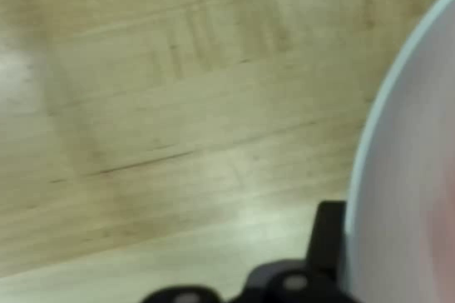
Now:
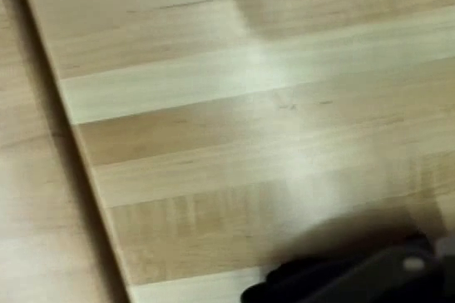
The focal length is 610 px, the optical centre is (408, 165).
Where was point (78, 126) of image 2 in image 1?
out of view
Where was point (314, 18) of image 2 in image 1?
[333, 173]
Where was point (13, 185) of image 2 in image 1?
out of view
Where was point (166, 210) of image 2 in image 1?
out of view
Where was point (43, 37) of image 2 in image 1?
out of view
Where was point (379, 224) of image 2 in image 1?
out of view
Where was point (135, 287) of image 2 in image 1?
out of view
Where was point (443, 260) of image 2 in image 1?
on the gripper
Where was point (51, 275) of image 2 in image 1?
out of view
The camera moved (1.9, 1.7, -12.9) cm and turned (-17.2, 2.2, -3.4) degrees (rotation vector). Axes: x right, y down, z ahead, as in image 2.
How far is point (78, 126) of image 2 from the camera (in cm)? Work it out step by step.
Match in image 1: out of view, so can't triangulate
Depth by eye: about 35.5 cm
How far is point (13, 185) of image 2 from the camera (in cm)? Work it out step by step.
Match in image 1: out of view, so can't triangulate
Depth by eye: about 36.5 cm
